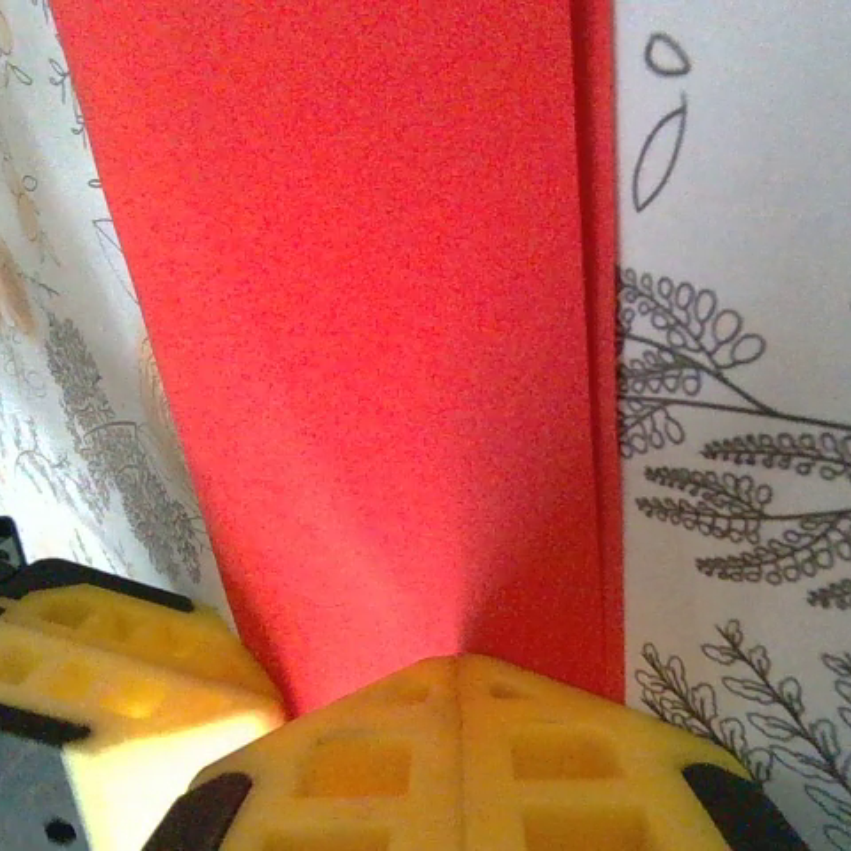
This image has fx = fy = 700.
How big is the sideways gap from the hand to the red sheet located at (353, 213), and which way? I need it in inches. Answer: Left 0.5 inches
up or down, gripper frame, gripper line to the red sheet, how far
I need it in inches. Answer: Up 2.4 inches
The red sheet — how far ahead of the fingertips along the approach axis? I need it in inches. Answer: About 0.4 inches
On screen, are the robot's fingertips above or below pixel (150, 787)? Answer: Above
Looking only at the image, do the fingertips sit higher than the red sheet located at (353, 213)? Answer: No
